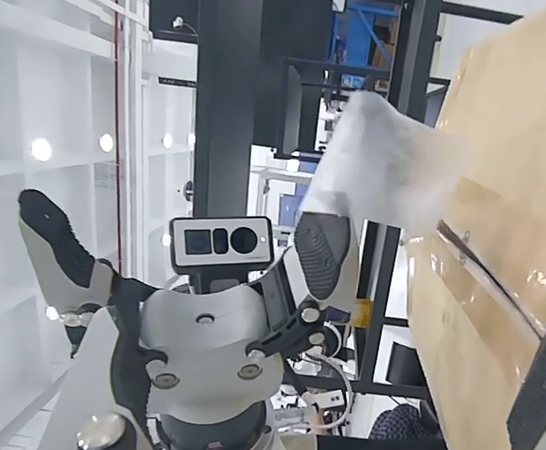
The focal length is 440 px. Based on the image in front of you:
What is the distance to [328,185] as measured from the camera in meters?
0.192

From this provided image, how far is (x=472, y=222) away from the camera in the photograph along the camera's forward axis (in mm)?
198

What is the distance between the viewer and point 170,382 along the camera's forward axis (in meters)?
0.216

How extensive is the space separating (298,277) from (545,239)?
0.108 metres

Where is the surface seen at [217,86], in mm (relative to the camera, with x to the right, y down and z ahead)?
(-90, -223, 787)

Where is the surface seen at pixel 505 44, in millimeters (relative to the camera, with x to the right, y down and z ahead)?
(120, -94, 219)

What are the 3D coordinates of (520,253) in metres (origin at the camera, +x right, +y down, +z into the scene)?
(0.089, 0.011, 0.147)

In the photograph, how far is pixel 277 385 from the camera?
230mm

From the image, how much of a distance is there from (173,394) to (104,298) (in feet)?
0.187

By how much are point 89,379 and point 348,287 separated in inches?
4.61

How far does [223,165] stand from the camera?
864 millimetres

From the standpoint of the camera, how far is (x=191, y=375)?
21.4 centimetres

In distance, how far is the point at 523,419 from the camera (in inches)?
2.97

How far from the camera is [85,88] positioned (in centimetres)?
577.9

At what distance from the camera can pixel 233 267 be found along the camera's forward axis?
0.296 m

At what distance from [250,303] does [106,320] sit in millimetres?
117
